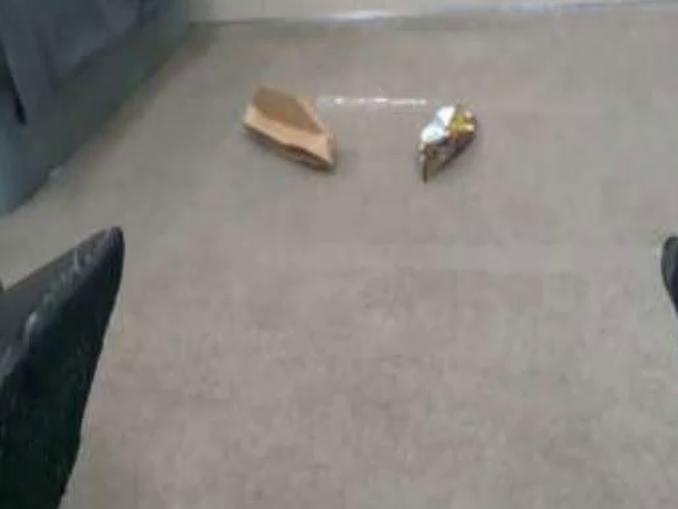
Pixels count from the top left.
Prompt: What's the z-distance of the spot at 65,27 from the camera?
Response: 964 mm from the camera.

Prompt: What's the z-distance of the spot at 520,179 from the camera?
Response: 889 mm from the camera.

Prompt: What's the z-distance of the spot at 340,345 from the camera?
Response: 663 mm from the camera.

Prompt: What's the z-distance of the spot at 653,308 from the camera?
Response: 671 mm from the camera.

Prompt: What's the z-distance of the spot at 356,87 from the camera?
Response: 1167 mm from the camera.

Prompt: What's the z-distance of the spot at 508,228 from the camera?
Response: 801 mm from the camera.

